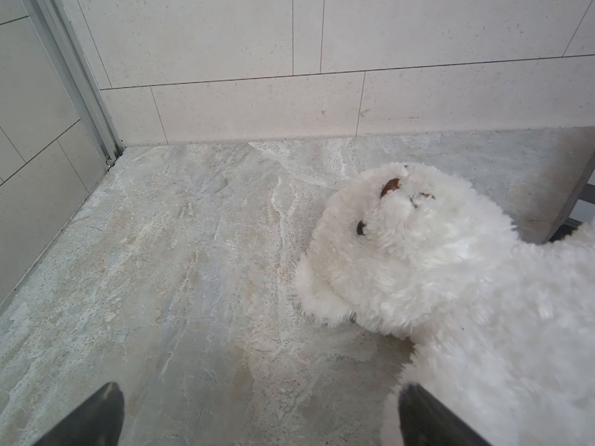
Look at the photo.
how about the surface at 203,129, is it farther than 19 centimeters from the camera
yes
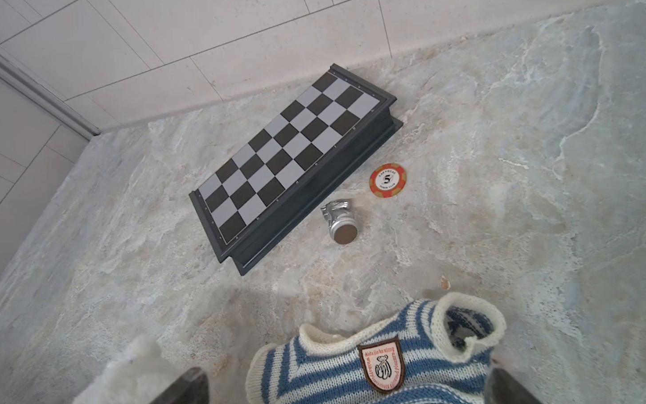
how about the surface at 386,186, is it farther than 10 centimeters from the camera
yes
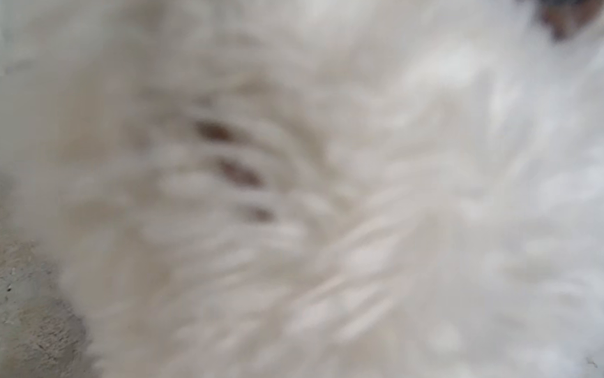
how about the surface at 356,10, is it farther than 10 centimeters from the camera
no
